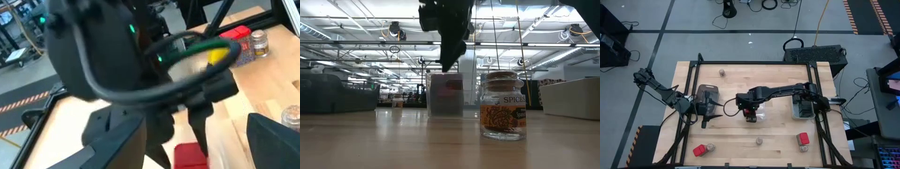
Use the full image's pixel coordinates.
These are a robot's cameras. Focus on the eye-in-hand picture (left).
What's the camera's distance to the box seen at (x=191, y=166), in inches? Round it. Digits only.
12
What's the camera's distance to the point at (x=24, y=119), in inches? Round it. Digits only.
30
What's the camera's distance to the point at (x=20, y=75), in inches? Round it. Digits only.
156
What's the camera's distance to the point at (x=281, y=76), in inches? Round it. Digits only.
20
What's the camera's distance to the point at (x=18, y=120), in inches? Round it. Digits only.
110
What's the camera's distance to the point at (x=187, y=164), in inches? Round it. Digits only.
13
